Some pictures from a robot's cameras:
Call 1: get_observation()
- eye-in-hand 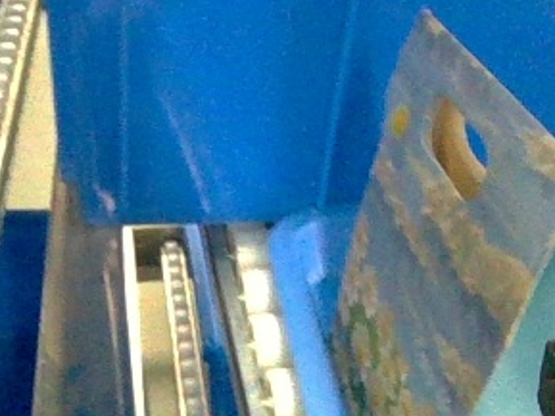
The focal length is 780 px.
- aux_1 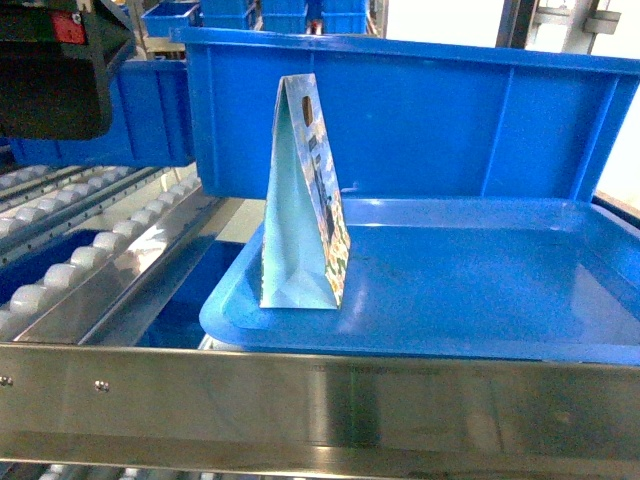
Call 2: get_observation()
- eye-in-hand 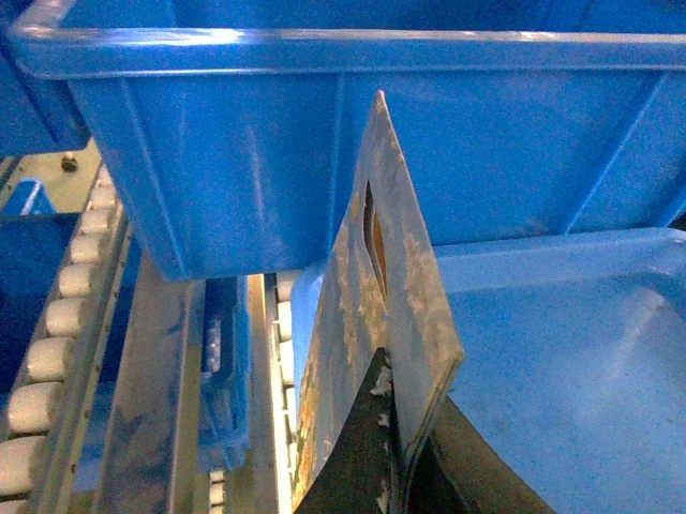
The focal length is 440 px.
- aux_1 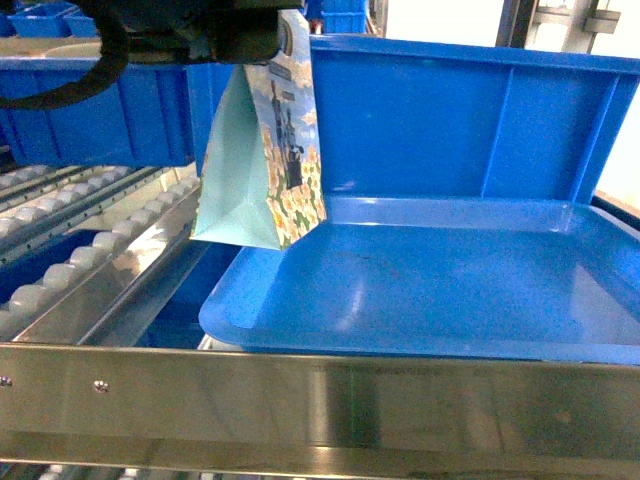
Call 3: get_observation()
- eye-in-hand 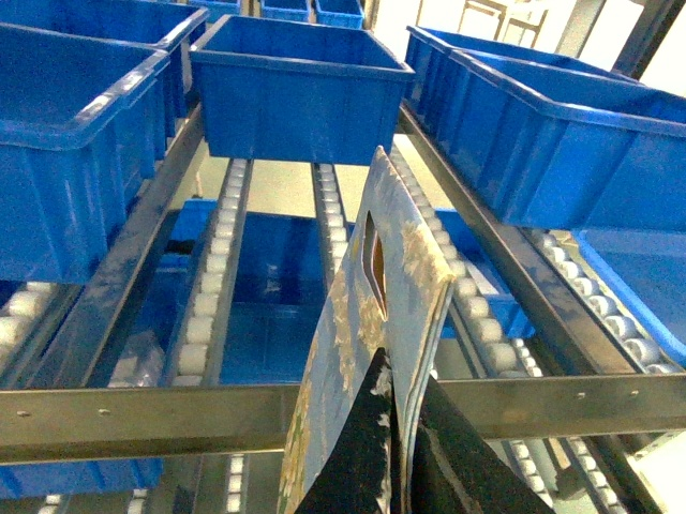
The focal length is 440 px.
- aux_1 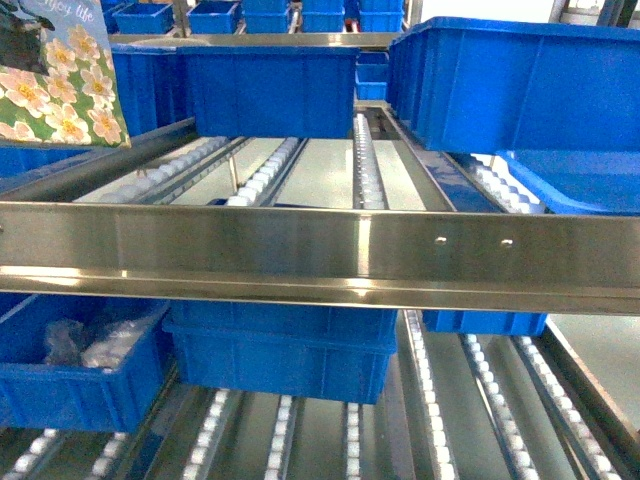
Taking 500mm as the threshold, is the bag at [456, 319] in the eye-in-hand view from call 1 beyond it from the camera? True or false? false
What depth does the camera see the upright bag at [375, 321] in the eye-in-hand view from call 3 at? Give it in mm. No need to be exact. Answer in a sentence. The camera is 112mm from the upright bag at [375, 321] in the eye-in-hand view from call 3.
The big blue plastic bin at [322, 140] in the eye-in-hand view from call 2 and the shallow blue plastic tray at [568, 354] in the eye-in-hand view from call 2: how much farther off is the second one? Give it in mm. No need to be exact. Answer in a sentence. The shallow blue plastic tray at [568, 354] in the eye-in-hand view from call 2 sits 68mm further back.
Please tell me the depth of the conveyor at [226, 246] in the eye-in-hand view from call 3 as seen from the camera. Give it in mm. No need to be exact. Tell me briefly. Roughly 601mm from the viewpoint.
